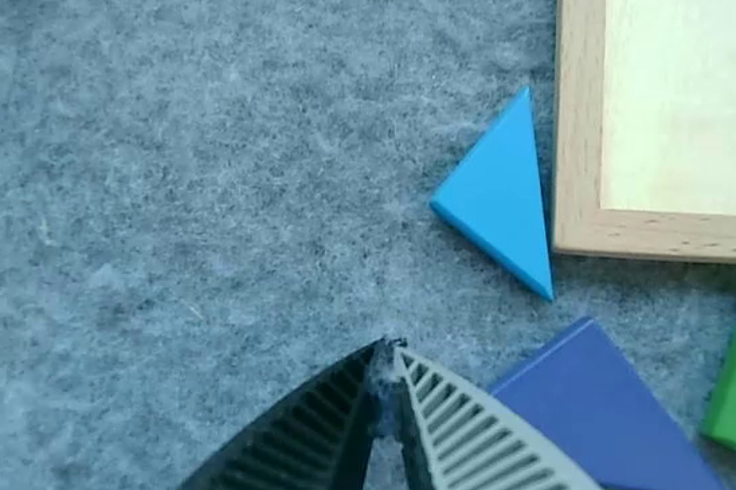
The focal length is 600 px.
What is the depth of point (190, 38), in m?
0.146
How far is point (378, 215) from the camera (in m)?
0.138
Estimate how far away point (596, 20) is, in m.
0.132
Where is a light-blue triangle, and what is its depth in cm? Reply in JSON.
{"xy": [502, 196], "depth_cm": 12.7}
